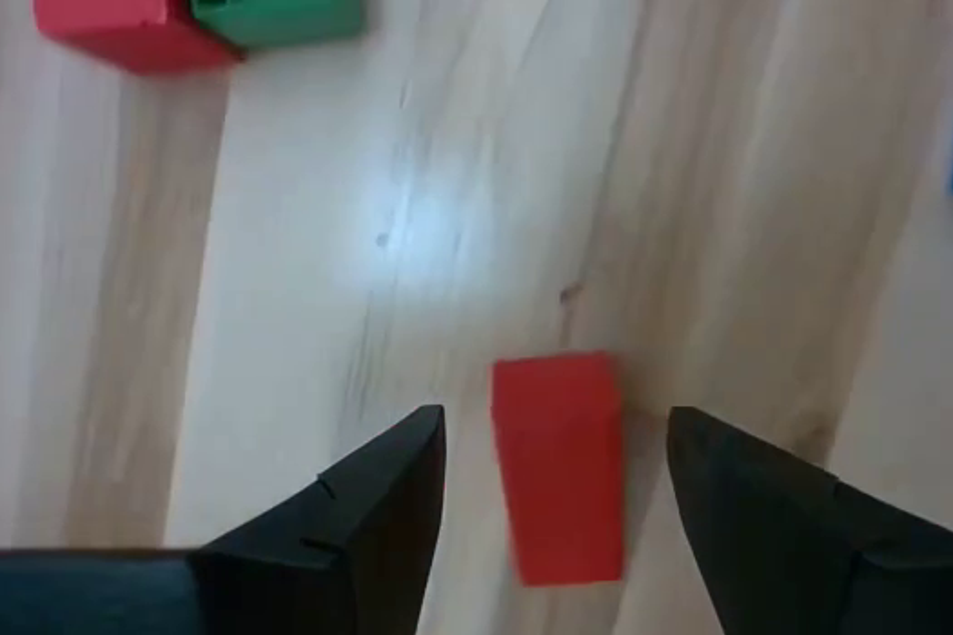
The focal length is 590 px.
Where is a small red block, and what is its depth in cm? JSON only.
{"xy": [556, 467], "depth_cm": 14.1}
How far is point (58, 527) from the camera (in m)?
0.169
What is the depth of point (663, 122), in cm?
14.8
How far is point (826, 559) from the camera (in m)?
0.062
